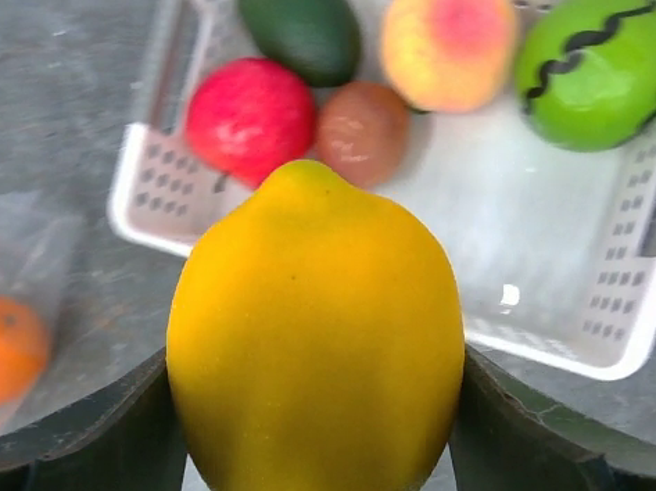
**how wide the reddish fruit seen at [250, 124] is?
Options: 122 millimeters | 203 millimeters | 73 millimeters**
73 millimeters

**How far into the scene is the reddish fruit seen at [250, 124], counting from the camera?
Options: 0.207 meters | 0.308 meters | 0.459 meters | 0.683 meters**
0.308 meters

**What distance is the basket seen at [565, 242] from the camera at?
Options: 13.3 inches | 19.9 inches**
13.3 inches

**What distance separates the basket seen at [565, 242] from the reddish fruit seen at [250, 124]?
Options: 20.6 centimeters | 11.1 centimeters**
20.6 centimeters

